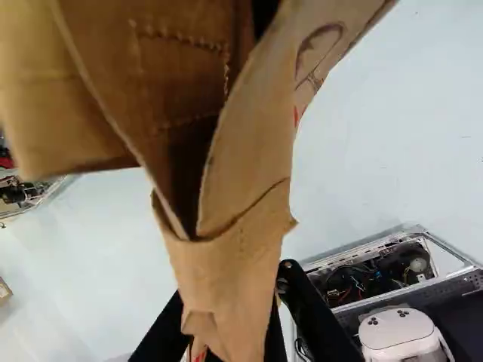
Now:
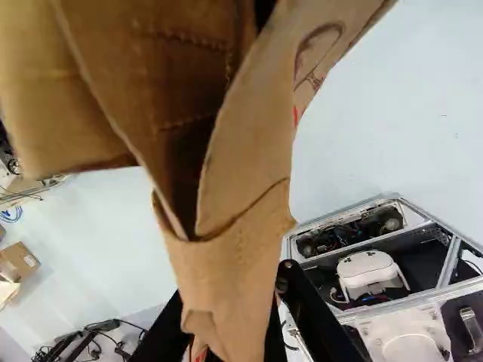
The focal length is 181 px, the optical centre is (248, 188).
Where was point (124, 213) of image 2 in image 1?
[103, 243]
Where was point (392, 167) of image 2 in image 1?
[411, 194]
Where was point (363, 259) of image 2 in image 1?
[394, 321]
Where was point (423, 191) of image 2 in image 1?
[448, 223]
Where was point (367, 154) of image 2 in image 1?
[381, 180]
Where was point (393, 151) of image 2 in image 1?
[411, 177]
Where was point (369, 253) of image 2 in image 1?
[400, 312]
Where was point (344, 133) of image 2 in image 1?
[353, 156]
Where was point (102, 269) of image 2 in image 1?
[76, 306]
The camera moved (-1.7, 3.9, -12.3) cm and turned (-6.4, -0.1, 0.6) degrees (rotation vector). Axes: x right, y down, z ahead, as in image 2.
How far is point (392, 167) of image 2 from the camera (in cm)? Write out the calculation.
In image 1: (411, 194)
Lens distortion: small
With the camera's turn undone = (411, 194) rotated by (6.4, 0.1, -0.6) degrees = (412, 172)
Disparity in x = 412 - 392 = 20 px
Pixels from centre = 412 - 248 = 164 px
Depth = (focal length · move right - pixels from centre · move ahead) / disparity = (181 · (-1.7) - 164 · (-12.3)) / 20 = (-307.7 - (-2017.2)) / 20 = 1709.5 / 20 = 85.5 cm
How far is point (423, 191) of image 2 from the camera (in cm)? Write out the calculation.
In image 1: (448, 223)
Lens distortion: too large to triangulate
Estimated depth ≈ 84.6 cm
